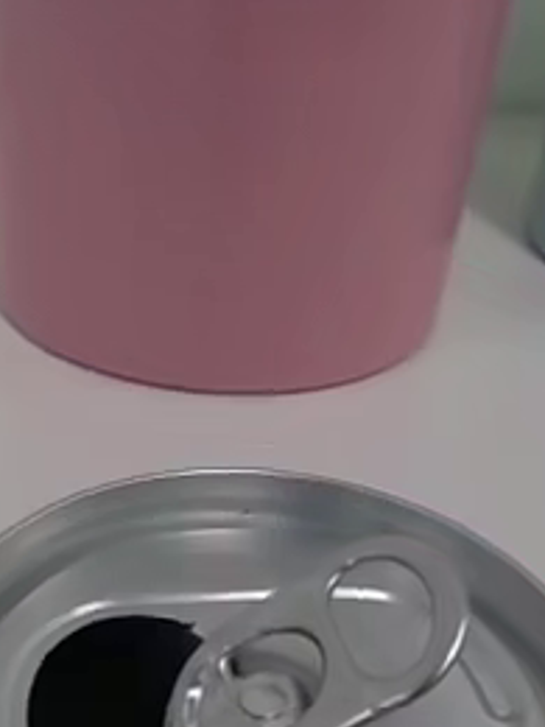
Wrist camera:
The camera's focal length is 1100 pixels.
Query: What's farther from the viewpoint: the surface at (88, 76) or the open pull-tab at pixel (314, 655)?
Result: surface at (88, 76)
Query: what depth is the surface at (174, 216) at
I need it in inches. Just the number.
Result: 11.9
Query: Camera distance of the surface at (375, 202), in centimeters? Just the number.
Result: 31.1
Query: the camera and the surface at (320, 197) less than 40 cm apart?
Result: yes
